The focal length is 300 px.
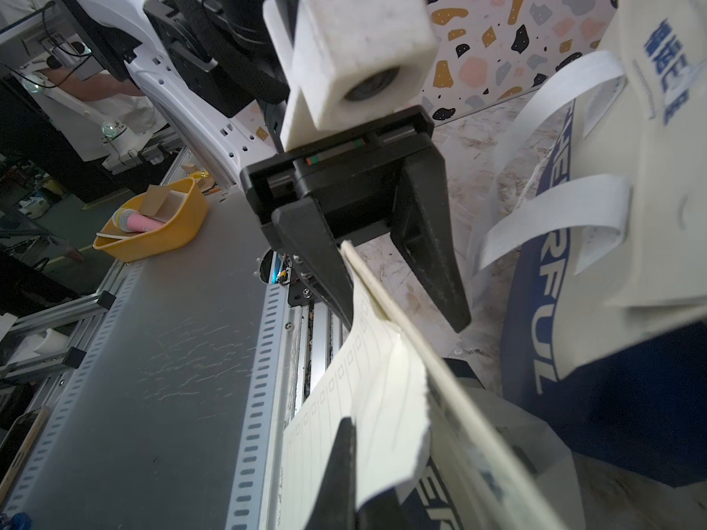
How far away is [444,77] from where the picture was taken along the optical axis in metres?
0.609

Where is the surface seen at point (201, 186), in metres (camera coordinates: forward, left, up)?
(0.790, 0.403, 0.194)

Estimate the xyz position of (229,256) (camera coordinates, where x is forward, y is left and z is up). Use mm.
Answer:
(570, 237, 15)

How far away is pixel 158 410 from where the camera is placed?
0.418 m

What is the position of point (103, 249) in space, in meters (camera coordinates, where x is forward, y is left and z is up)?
(0.640, 0.534, 0.031)

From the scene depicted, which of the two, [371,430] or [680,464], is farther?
[680,464]

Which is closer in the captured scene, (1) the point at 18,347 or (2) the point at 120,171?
(1) the point at 18,347

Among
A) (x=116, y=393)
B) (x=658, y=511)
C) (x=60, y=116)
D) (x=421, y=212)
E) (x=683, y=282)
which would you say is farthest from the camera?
(x=60, y=116)

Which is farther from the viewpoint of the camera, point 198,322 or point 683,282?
point 198,322

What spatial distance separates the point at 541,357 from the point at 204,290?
531 millimetres

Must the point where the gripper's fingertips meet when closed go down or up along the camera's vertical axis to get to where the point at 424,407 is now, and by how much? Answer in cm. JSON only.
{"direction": "up", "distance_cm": 1.7}

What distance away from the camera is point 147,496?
1.153 ft

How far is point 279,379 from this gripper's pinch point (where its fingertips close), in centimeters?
31.2

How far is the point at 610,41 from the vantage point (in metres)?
0.157

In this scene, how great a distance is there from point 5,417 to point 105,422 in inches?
10.65

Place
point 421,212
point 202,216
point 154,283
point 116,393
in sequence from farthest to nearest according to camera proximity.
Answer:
1. point 202,216
2. point 154,283
3. point 116,393
4. point 421,212

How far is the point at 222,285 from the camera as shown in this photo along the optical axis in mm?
528

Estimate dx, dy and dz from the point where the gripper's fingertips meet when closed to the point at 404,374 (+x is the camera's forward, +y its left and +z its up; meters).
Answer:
(-0.009, -0.013, 0.020)

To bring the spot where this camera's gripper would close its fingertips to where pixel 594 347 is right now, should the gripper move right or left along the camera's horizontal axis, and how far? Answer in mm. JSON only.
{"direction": "right", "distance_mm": 79}

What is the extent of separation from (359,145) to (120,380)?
0.548 meters

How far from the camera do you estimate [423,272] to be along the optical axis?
15.7 centimetres

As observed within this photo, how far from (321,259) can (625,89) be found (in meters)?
0.154

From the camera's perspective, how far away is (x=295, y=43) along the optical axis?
0.271 feet

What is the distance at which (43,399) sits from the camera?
1.706ft

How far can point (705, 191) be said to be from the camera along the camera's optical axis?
0.074 meters

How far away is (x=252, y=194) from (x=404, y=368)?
0.107 m

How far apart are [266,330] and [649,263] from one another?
0.421m
